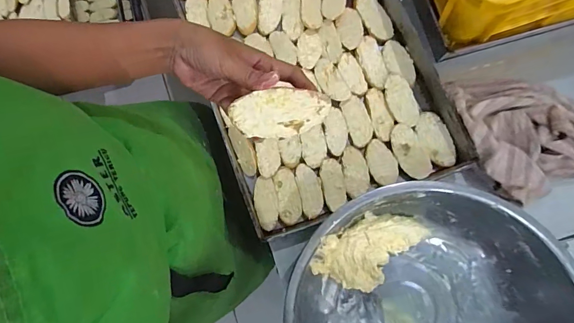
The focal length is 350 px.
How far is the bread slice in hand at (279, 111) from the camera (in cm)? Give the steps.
Edges: (234, 126), (325, 96)
Actual size ≈ 8.4 cm
Apparent size = √((325 − 234)² + (126 − 96)²) = 96 px
Depth = focal length × actual size ÷ apparent size = 350 × 8.4 ÷ 96 = 30.6 cm
